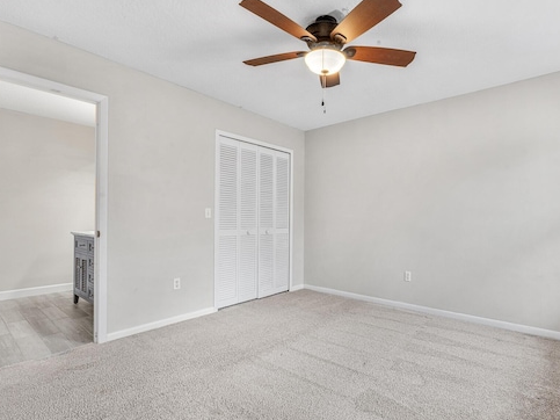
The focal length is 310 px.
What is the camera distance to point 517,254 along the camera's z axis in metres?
2.89

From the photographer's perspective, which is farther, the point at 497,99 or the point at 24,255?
the point at 24,255

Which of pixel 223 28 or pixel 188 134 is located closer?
pixel 223 28

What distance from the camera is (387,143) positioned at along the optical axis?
400cm

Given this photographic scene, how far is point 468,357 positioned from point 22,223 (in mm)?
5803

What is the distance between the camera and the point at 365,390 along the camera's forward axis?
6.49 ft

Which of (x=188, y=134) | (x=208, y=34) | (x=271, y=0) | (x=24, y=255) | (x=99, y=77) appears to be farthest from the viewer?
(x=24, y=255)

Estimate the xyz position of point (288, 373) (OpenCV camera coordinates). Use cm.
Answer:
(7, 119, 225)

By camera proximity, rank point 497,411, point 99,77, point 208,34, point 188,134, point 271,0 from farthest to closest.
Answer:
point 188,134
point 99,77
point 208,34
point 271,0
point 497,411

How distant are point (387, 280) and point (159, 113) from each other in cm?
333

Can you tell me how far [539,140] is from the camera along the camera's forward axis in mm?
2782

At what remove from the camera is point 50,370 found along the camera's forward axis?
246 cm

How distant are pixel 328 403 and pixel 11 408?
1863 millimetres

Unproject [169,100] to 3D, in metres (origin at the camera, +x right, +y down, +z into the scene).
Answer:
(-1.14, -1.16, 3.51)

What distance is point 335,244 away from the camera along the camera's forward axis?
4586mm

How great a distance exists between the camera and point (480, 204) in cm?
316

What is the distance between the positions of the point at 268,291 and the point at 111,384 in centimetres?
247

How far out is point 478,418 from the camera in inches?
64.0

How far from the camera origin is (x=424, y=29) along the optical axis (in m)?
2.23

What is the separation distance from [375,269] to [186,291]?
2382 mm

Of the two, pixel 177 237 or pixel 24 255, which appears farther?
pixel 24 255

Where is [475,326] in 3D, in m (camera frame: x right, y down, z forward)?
(2.07, 1.23, 3.03)

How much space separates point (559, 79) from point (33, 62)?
4.55 meters
